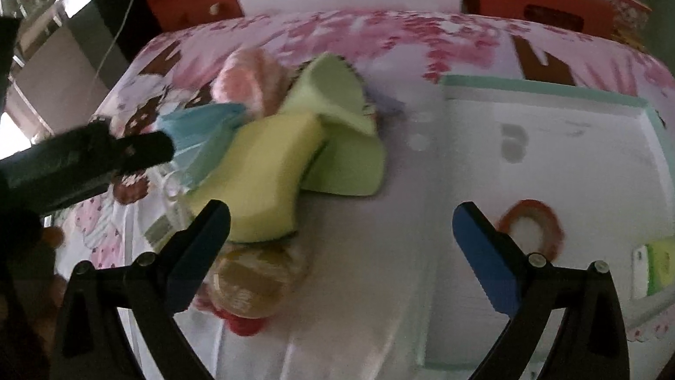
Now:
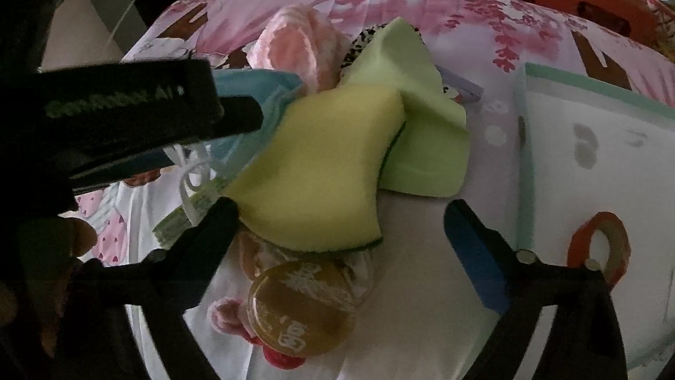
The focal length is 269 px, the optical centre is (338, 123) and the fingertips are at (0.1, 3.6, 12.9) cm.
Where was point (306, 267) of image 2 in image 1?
[251, 251]
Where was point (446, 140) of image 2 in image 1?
[364, 150]
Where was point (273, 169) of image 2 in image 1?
[221, 182]
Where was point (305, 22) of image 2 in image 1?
[251, 62]
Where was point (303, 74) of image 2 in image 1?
[251, 104]
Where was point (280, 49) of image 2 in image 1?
[235, 84]
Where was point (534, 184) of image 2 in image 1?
[452, 181]
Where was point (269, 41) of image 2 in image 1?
[222, 79]
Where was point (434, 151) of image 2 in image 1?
[355, 159]
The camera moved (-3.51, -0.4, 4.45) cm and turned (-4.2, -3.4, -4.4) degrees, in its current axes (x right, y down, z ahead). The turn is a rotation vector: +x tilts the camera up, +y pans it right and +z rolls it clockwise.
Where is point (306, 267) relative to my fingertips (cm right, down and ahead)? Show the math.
Same point in image 1: (251, 251)
Lens distortion: significant, but it mostly cancels in the depth
With the camera's turn undone = (251, 251) rotated by (4.2, 3.4, 4.4) degrees = (262, 220)
Shift in y = 220 - 267 = -47 px
Pixels from centre = 220 - 123 = 97 px
Depth = (focal length * move down - pixels from centre * move ahead) / shift = (269 * (-0.4) - 97 * 4.45) / (-47) = (-107.6 - 431.65) / (-47) = -539.25 / (-47) = 11.5 cm
Right of the camera ~ -1.6 cm
Down from the camera ~ 6.9 cm
Offset = (right, down, depth) - fingertips = (-1.6, 6.9, 11.5) - (0.1, 3.6, 12.9) = (-1.7, 3.3, -1.4) cm
If I closed now, would that point be between the fingertips? no
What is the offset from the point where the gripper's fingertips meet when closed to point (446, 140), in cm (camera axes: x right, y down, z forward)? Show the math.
Same point in image 1: (364, 150)
Lens distortion: too large to triangulate
Estimated depth ~ 15.0 cm
Right of the camera ~ 6.3 cm
Down from the camera ~ 1.0 cm
Offset = (right, down, depth) - fingertips = (6.3, 1.0, 15.0) - (0.1, 3.6, 12.9) = (6.2, -2.6, 2.1) cm
If I closed now, would that point be between the fingertips? no
